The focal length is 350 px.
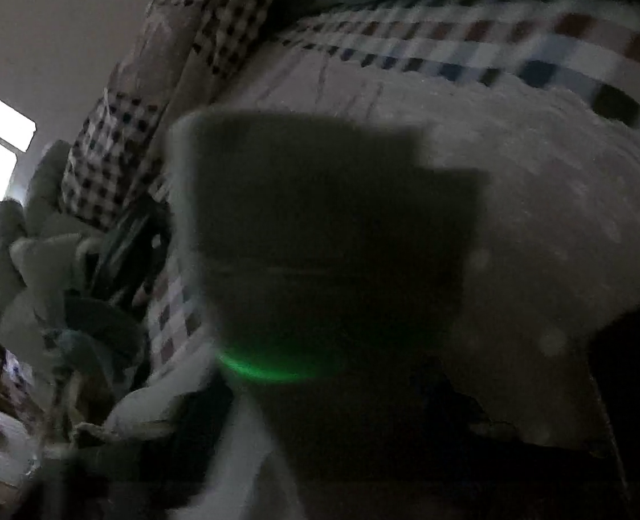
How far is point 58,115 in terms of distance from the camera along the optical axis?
94.9cm

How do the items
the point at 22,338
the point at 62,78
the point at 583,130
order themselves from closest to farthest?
1. the point at 583,130
2. the point at 22,338
3. the point at 62,78

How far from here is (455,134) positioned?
17.6cm

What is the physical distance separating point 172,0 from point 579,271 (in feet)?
2.791

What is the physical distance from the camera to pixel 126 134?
2.130 ft

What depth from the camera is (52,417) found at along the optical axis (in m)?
0.357

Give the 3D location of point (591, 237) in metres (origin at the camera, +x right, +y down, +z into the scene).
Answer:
(0.094, -0.009, 0.095)

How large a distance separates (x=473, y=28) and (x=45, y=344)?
63.3 centimetres

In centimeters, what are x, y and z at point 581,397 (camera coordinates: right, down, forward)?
(7.9, 4.1, 7.8)

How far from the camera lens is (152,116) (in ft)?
2.156

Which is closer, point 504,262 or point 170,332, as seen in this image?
point 504,262

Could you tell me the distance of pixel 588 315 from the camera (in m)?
0.086

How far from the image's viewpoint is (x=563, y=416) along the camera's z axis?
0.080 meters

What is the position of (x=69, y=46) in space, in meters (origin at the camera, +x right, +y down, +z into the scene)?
(-0.876, -0.762, 0.824)

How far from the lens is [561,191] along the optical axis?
0.111 meters

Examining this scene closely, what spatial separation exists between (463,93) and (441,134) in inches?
1.57

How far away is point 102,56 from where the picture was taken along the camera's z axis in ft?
2.936

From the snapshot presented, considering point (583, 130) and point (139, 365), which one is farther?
point (139, 365)

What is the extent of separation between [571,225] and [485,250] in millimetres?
36

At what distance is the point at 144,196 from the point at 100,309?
0.669ft

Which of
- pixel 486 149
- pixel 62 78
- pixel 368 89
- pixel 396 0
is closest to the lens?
pixel 486 149

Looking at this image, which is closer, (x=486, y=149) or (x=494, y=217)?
(x=494, y=217)

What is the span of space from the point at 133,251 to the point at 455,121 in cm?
41.8
